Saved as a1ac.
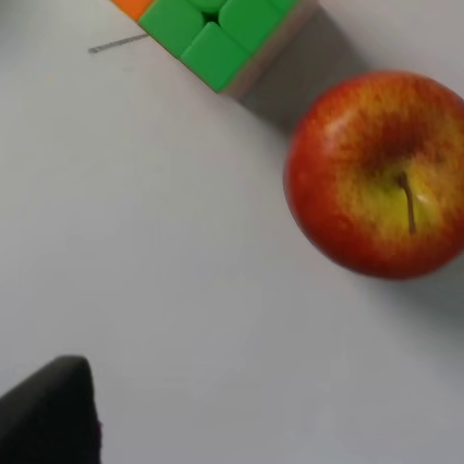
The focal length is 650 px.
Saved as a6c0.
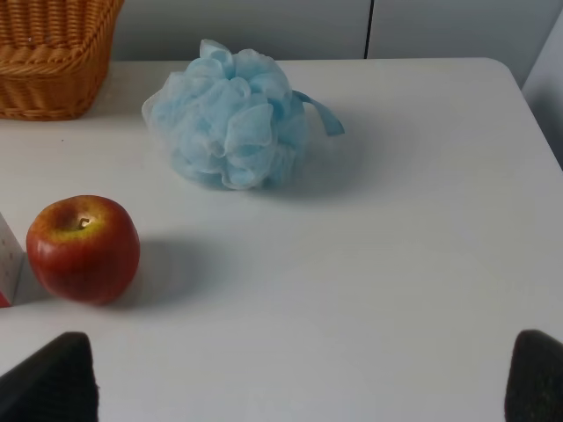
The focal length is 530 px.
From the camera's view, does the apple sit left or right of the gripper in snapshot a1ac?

Right.

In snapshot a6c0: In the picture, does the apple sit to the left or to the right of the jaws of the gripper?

Left.

